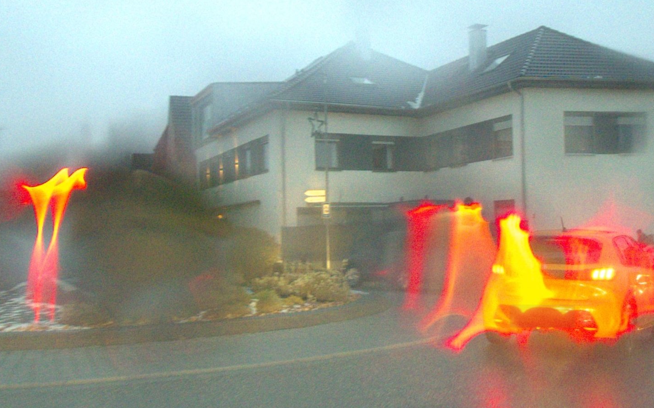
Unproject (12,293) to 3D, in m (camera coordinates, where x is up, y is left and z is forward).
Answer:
(-1.36, 5.03, 11.68)

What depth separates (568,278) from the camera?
8318 mm

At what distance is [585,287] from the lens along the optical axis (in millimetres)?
8263

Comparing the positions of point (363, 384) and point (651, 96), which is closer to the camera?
point (363, 384)

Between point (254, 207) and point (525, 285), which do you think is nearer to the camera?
point (525, 285)

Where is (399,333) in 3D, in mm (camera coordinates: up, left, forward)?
(-1677, -975, 9986)

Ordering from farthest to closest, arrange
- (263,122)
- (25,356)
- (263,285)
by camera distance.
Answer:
(263,122), (263,285), (25,356)

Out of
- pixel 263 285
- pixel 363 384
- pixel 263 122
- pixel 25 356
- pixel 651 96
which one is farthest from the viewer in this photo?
pixel 263 122

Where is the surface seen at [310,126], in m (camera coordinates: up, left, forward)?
(3.53, 0.78, 35.03)

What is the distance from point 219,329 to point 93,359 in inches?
81.9

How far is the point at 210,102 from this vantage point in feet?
147

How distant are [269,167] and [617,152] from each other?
15498mm

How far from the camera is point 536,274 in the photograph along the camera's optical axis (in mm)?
8502

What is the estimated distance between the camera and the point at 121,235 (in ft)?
42.3

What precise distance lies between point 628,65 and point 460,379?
1112 inches

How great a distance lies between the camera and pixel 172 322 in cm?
984

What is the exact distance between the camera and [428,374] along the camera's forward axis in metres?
7.45

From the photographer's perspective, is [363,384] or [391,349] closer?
[363,384]

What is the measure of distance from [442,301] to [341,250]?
16.5 m

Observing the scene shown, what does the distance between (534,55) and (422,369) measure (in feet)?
86.4

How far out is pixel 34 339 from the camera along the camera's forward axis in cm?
874

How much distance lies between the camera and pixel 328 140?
3541cm

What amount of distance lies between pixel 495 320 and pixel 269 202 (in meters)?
27.1
